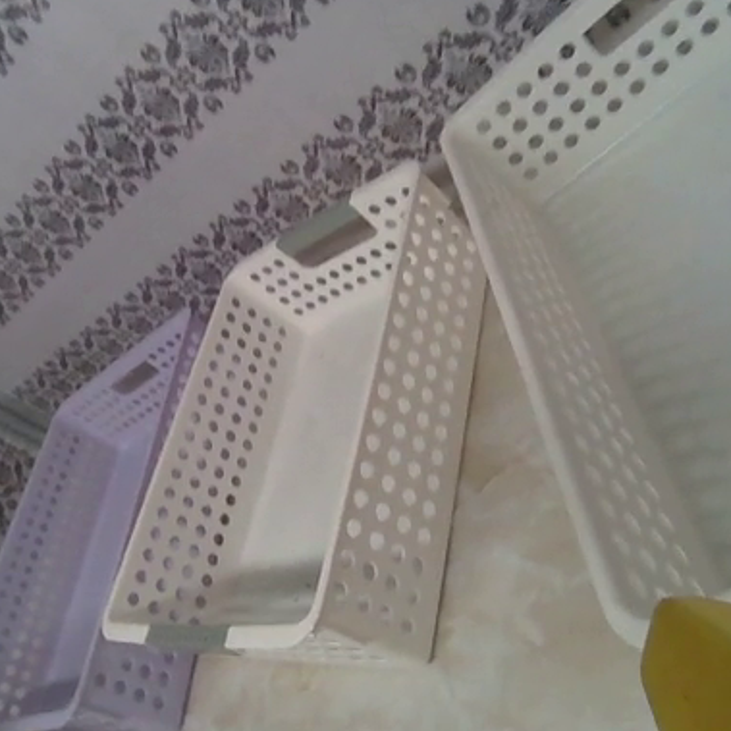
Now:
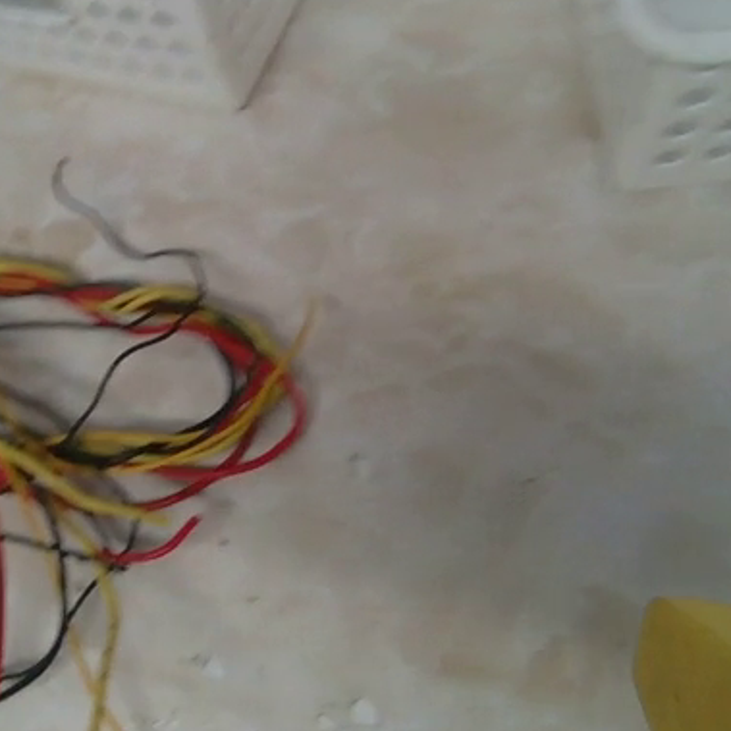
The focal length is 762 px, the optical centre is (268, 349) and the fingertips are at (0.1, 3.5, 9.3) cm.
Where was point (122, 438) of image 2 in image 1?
out of view
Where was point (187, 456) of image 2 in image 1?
out of view
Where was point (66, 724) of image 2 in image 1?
out of view
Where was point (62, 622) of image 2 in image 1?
out of view
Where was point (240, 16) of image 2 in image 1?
[388, 604]
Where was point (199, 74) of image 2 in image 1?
[379, 656]
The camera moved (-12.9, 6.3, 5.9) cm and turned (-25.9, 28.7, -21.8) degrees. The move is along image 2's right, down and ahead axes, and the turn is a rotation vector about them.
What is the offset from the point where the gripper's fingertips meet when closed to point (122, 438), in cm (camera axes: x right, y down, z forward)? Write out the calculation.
Same point in image 1: out of view, so can't triangulate
Depth ≈ 26.3 cm
Right of the camera = (x - centre x) * depth / focal length = (122 - 268) * 26.3 / 762 = -5.0 cm
Down from the camera = (y - centre y) * depth / focal length = (438 - 349) * 26.3 / 762 = 3.1 cm
Offset = (right, down, depth) - fingertips = (-5.0, 3.1, 26.3) - (0.1, 3.5, 9.3) = (-5.1, -0.4, 17.0) cm
Is that point where the fingertips would close? no
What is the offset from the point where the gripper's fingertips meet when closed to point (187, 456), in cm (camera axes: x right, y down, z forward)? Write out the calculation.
Same point in image 1: out of view, so can't triangulate
Depth ≈ 25.2 cm
Right of the camera = (x - centre x) * depth / focal length = (187 - 268) * 25.2 / 762 = -2.7 cm
Down from the camera = (y - centre y) * depth / focal length = (456 - 349) * 25.2 / 762 = 3.5 cm
Offset = (right, down, depth) - fingertips = (-2.7, 3.5, 25.2) - (0.1, 3.5, 9.3) = (-2.8, 0.0, 15.9) cm
Is that point where the fingertips would close? no
